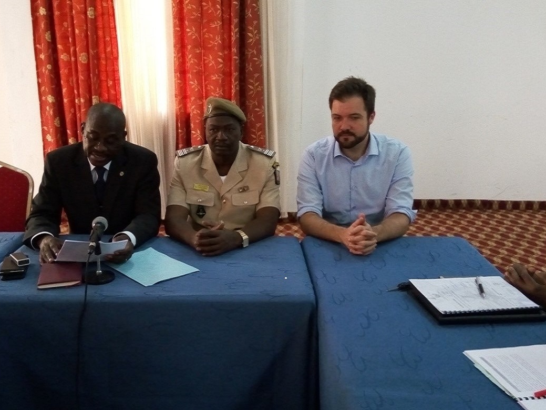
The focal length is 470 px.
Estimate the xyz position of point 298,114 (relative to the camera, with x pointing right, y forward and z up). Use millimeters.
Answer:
(219, 4108, 779)

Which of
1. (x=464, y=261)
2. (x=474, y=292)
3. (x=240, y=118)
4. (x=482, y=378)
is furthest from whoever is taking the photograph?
(x=240, y=118)

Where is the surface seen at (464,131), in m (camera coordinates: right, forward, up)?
(1.76, 4.48, 0.68)

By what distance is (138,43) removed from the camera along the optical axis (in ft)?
12.5

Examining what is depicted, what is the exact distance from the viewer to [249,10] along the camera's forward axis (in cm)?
375

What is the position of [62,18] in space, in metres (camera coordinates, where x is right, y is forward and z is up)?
(-1.68, 3.69, 1.49)

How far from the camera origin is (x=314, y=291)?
1568mm

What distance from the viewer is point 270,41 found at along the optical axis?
388cm

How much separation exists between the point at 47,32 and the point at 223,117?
2415 millimetres

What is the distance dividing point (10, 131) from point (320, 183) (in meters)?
3.38

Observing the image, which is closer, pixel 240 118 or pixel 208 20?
pixel 240 118

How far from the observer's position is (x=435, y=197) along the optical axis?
183 inches

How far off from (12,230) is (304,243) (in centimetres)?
160

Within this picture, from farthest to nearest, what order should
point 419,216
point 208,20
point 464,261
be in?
point 419,216 → point 208,20 → point 464,261

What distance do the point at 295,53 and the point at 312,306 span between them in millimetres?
2926

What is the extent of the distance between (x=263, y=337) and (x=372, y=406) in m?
0.53

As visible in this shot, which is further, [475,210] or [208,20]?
[475,210]

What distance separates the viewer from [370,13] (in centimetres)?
413

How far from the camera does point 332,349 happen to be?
4.17ft

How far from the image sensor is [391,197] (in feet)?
7.61

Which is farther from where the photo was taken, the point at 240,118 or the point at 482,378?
the point at 240,118

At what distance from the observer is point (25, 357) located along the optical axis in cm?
151

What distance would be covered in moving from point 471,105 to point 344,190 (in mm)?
2674
